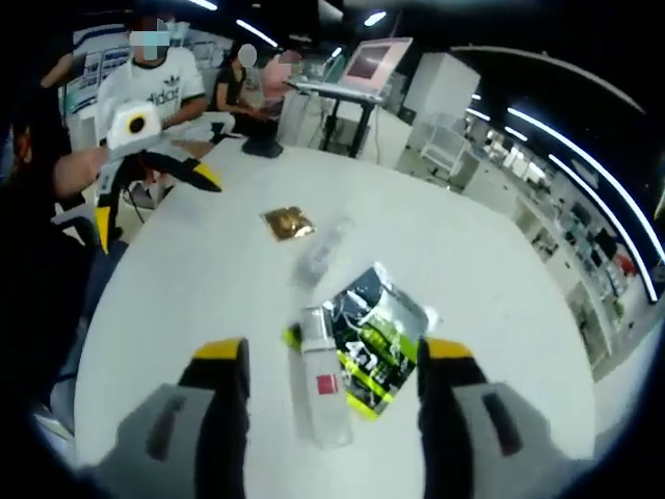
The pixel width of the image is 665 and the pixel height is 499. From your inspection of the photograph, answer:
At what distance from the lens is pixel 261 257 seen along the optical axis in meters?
0.247

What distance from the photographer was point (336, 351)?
161 mm

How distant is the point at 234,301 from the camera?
0.197m

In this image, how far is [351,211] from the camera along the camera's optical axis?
0.368 meters

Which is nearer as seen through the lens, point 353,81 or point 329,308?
point 329,308

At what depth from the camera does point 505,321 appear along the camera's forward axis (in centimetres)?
27.4

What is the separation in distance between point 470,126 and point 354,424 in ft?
18.482

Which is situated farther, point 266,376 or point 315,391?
point 266,376

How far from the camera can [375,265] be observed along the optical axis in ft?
0.937

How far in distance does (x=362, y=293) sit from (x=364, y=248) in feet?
0.267

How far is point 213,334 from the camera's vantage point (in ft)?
0.548

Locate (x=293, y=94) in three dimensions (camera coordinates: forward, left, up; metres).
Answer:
(1.488, 0.317, 1.276)

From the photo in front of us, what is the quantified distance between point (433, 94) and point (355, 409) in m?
4.894

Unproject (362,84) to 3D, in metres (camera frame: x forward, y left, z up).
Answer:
(0.588, -0.105, 0.549)

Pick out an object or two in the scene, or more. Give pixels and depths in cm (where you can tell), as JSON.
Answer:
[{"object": "dark sachet", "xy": [379, 338], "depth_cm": 20.6}, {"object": "clear bottle", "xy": [320, 390]}]

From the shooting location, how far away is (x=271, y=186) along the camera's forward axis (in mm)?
361

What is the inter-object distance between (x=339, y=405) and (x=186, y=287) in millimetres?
184

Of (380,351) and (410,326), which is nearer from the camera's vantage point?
(380,351)
